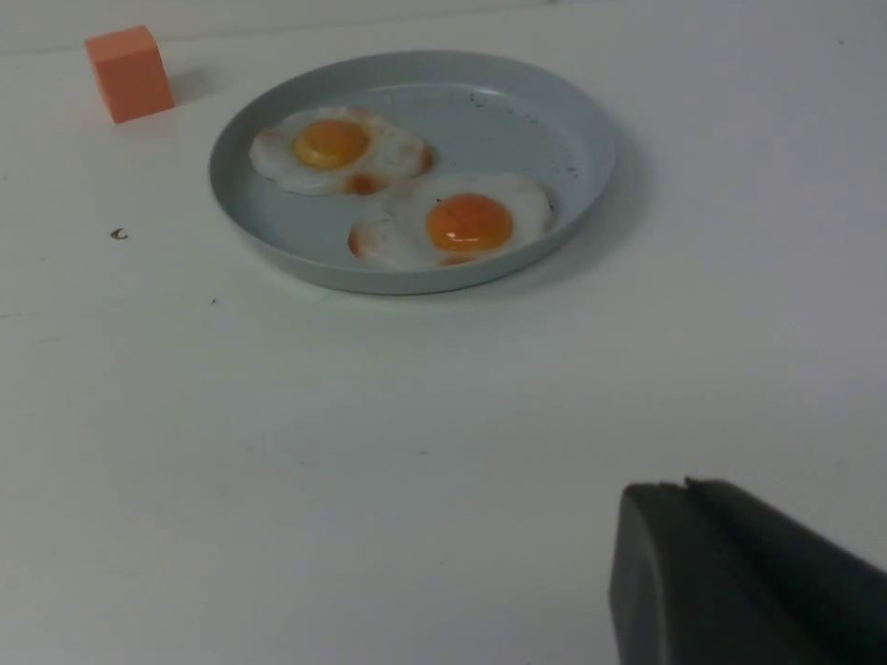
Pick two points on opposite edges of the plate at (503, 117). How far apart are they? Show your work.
Real size ≈ 18.5 cm
Opposite edges: (209, 172), (610, 172)
Size in the image = 610 - 209 = 401 px
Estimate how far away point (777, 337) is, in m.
0.316
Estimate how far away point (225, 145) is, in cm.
41.9
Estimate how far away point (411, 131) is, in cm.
43.9
